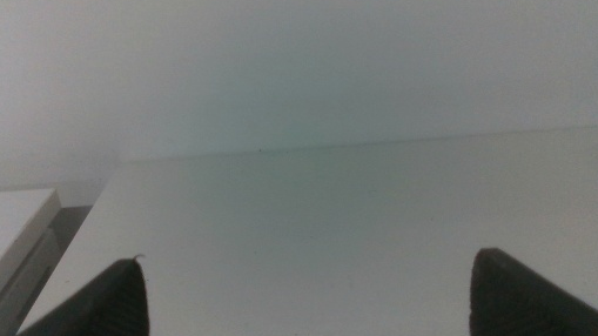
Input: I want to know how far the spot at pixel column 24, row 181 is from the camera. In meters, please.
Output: 0.656 meters
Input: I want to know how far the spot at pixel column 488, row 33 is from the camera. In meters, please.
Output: 0.590 meters
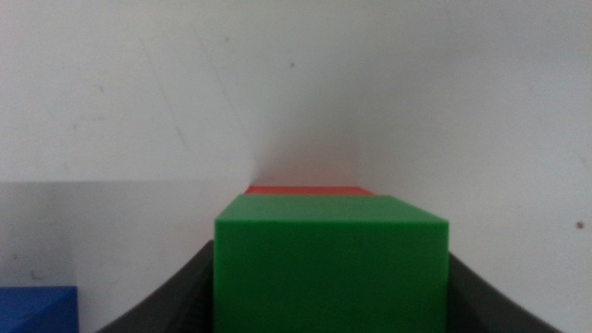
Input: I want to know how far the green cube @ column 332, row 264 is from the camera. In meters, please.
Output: 0.093 meters
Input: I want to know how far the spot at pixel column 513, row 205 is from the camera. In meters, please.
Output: 0.188 meters
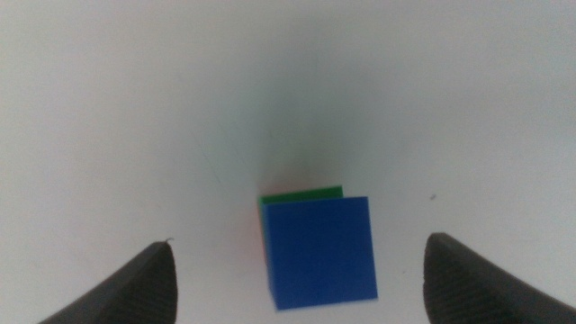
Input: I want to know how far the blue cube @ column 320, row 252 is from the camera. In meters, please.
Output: 0.210 meters
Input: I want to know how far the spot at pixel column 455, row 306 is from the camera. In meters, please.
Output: 0.100 meters
